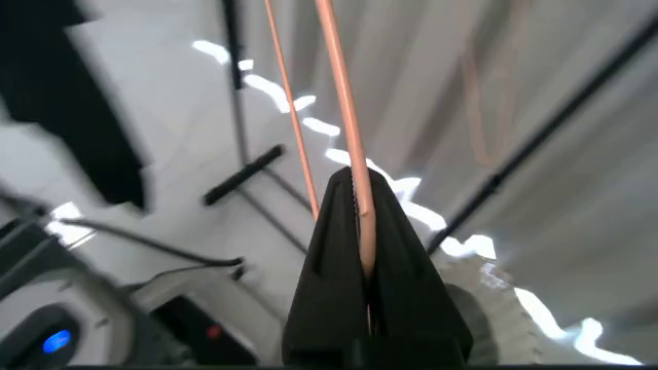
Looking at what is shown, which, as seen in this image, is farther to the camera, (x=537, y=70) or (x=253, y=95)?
(x=253, y=95)

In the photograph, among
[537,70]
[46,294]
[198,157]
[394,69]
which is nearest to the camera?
[46,294]

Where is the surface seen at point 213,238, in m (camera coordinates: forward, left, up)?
(1.174, 0.406, -0.189)

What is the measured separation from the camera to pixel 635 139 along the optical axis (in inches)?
29.39

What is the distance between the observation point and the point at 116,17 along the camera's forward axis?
5.631 ft

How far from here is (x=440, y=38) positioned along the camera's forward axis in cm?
93.4

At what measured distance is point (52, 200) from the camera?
1.164 m

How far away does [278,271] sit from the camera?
1145 millimetres

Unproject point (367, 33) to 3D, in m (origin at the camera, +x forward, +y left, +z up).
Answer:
(1.097, -0.131, 0.505)

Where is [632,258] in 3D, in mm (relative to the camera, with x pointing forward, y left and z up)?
(876, -815, -195)

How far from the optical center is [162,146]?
1.351 metres

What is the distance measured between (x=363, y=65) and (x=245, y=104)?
0.611 meters

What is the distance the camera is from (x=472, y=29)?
863 millimetres

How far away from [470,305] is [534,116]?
533 mm

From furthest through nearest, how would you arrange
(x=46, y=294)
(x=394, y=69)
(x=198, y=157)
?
(x=198, y=157)
(x=394, y=69)
(x=46, y=294)

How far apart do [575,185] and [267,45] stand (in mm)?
1256

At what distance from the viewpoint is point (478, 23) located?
33.18 inches

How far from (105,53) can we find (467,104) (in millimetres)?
1648

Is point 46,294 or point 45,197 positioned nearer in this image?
point 46,294

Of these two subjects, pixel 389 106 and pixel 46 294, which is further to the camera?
pixel 389 106

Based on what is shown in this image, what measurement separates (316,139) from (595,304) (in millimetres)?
1143

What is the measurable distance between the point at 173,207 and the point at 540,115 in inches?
47.45

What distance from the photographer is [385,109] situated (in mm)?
1212
